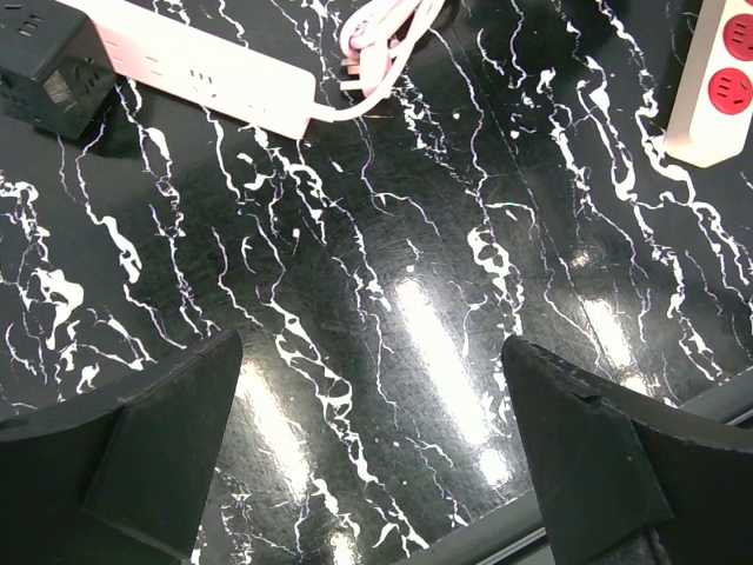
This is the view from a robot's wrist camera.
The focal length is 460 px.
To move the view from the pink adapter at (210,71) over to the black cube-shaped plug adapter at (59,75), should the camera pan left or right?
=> left
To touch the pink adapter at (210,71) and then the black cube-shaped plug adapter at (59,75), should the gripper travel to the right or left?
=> left
